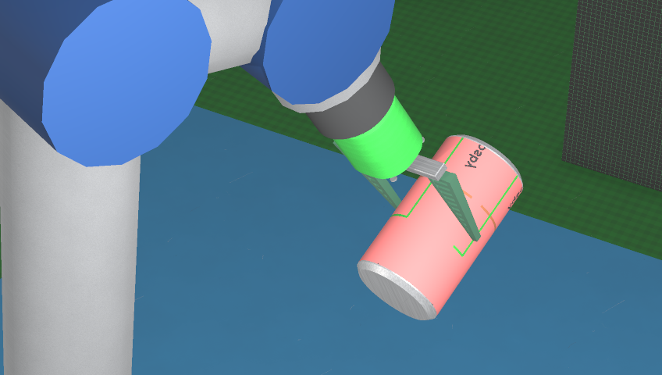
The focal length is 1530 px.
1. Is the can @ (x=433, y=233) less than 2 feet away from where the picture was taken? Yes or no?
No.
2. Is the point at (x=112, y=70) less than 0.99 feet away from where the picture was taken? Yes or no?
No.
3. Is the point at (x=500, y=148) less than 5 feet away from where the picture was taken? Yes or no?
No.
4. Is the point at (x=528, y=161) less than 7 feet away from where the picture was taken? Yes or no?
No.
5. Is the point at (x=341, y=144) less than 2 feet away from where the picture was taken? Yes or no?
No.
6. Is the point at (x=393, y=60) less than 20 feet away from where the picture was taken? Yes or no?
Yes.
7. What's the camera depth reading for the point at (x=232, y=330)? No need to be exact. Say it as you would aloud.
Five feet.
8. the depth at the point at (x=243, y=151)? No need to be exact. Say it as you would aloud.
Six feet.
